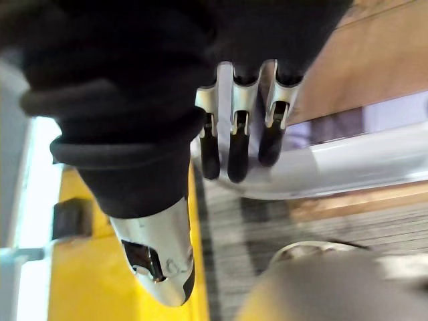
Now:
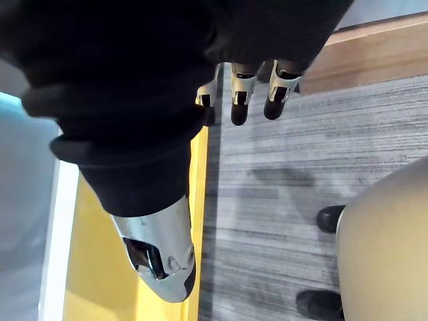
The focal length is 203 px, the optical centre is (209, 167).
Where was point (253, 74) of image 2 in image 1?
on the gripper
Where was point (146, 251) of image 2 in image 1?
on the gripper
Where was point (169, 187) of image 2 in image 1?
on the gripper
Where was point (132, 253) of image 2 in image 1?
on the gripper
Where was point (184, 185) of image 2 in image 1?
on the gripper
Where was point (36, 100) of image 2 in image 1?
on the gripper
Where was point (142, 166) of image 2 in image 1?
on the gripper
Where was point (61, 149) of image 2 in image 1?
on the gripper
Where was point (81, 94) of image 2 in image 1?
on the gripper
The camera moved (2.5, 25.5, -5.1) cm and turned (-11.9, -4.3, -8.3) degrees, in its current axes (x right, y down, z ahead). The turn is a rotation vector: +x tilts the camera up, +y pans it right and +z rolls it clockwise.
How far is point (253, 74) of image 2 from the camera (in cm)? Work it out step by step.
Same point in image 1: it moves with the camera, so can't triangulate
Estimated depth: about 13.6 cm
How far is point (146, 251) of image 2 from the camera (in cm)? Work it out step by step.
Same point in image 1: it moves with the camera, so can't triangulate
Estimated depth: about 6.2 cm
